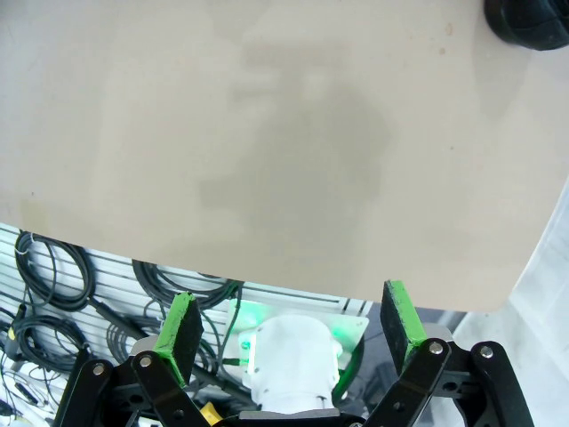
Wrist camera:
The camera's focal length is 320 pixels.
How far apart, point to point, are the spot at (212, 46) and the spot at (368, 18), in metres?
Close to 0.126 metres.
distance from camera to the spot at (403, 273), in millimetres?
Estimated at 324 millimetres.
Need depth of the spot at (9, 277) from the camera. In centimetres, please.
Depth: 49.6 centimetres.
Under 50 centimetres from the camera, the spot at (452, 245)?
yes
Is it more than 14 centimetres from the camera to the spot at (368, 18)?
yes
